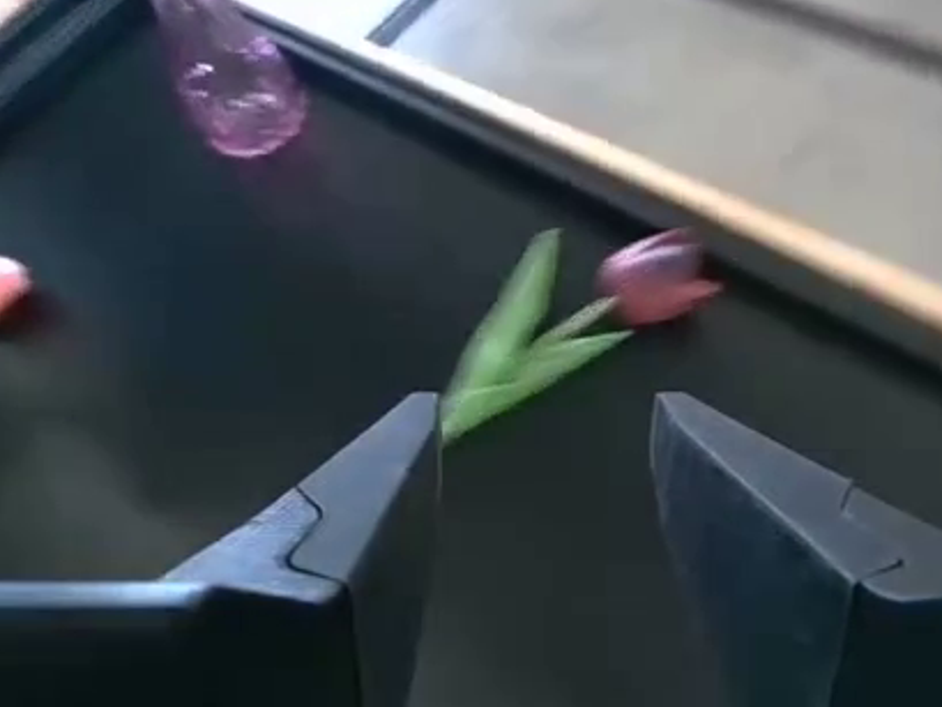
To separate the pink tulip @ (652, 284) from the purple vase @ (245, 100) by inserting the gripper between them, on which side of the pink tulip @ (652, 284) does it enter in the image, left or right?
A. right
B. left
B
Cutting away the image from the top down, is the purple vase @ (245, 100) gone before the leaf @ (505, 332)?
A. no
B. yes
B
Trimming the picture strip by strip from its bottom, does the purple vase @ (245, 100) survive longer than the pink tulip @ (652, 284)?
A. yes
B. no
A
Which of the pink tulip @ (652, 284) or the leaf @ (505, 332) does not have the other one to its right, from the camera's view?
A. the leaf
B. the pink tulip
B
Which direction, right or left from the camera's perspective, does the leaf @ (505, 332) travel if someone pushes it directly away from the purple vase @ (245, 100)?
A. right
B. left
A
